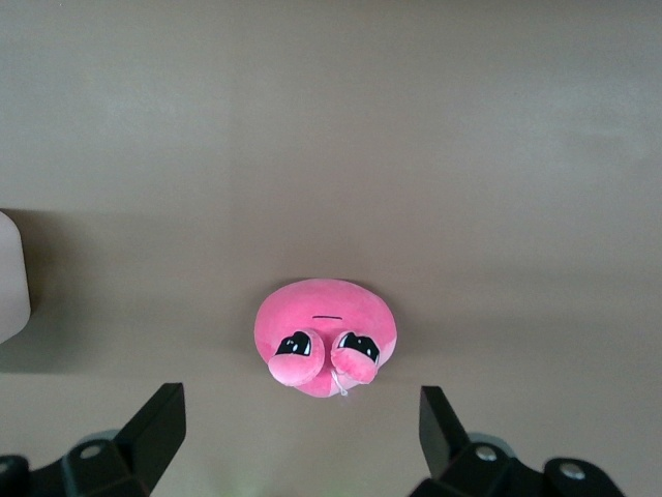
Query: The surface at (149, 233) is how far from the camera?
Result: roughly 58.1 cm
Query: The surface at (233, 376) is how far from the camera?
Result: roughly 62.5 cm
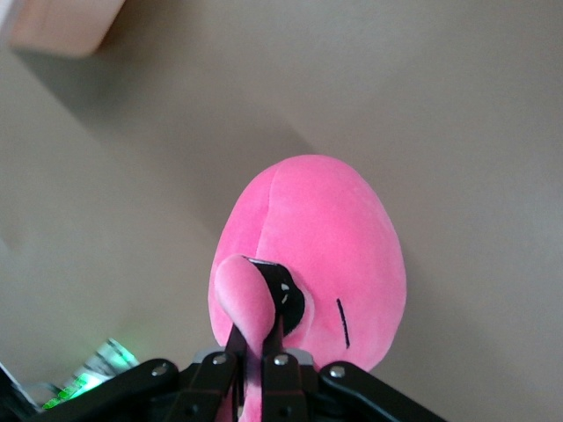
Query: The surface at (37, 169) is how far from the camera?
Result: roughly 52.3 cm
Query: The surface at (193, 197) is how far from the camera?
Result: roughly 45.5 cm
